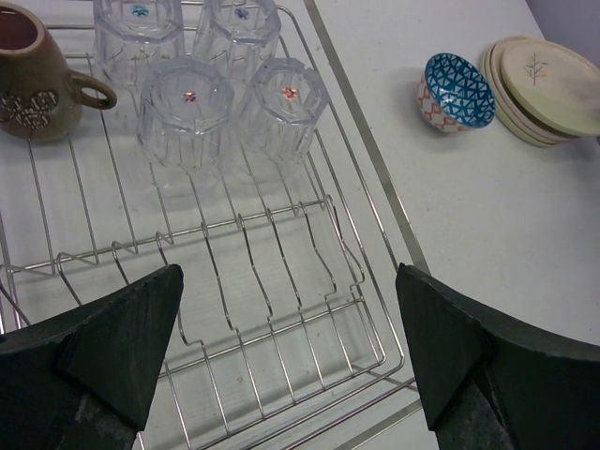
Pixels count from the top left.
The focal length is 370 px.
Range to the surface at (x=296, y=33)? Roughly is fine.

Roughly 49 centimeters.

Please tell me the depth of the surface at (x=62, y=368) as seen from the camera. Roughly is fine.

Depth: 7 centimeters.

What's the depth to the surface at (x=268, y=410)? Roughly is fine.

Close to 33 centimeters.

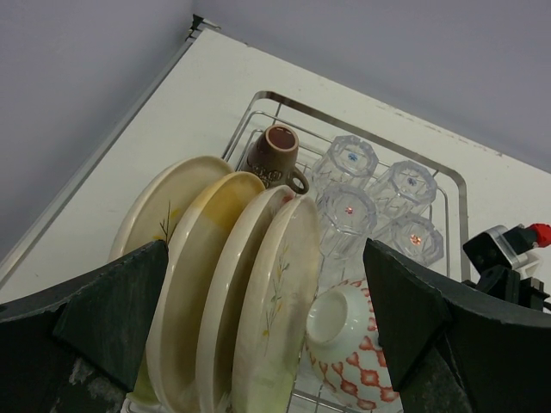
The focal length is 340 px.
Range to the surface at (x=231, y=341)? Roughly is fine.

Roughly 21 centimeters.

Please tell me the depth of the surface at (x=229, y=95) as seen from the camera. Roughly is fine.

Depth: 57 centimeters.

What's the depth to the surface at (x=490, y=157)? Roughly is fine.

Close to 68 centimeters.

